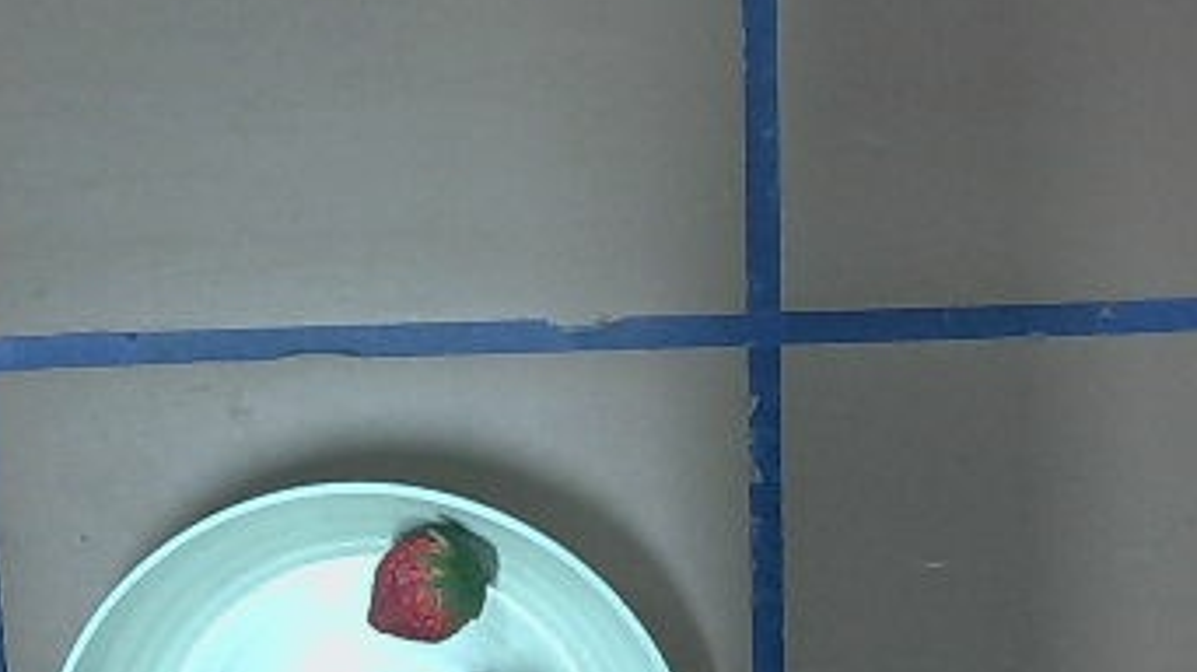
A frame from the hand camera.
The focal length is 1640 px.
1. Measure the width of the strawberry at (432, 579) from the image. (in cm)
3.1 cm
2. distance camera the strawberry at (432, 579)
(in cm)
46.2 cm
